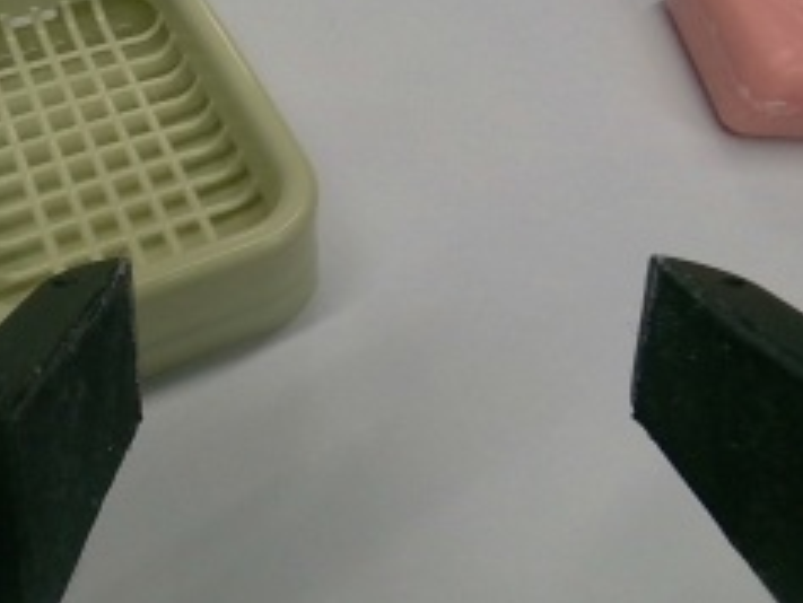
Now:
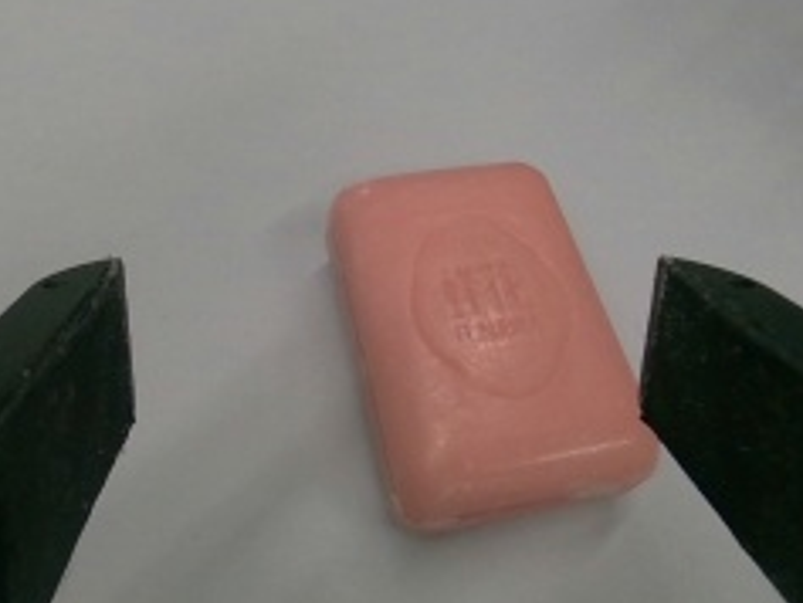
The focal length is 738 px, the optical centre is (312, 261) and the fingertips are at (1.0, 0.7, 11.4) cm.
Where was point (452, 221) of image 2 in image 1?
out of view
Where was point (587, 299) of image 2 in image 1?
out of view
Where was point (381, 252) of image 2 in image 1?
out of view
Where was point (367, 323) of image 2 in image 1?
[722, 1]
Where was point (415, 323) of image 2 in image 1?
out of view
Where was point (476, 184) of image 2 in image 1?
out of view
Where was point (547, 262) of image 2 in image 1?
out of view
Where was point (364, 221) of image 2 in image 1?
out of view
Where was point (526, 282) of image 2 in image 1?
out of view
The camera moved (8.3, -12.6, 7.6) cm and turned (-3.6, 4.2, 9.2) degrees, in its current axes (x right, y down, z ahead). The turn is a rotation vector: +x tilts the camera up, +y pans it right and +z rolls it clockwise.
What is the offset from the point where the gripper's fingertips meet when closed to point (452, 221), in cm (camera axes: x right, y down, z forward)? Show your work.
Match in image 1: out of view, so can't triangulate
Depth ≈ 16.1 cm
Right of the camera = (x - centre x) * depth / focal length = (452 - 312) * 16.1 / 738 = 3.1 cm
Down from the camera = (y - centre y) * depth / focal length = (221 - 261) * 16.1 / 738 = -0.9 cm
Offset = (right, down, depth) - fingertips = (3.1, -0.9, 16.1) - (1.0, 0.7, 11.4) = (2.1, -1.6, 4.7) cm
Would the fingertips close on that exact spot? no
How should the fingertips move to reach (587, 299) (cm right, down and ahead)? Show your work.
Match in image 1: out of view, so can't triangulate
Depth ≈ 15.3 cm
Right of the camera = (x - centre x) * depth / focal length = (587 - 312) * 15.3 / 738 = 5.7 cm
Down from the camera = (y - centre y) * depth / focal length = (299 - 261) * 15.3 / 738 = 0.8 cm
Offset = (right, down, depth) - fingertips = (5.7, 0.8, 15.3) - (1.0, 0.7, 11.4) = (4.7, 0.1, 3.9) cm
Would the fingertips close on that exact spot? no
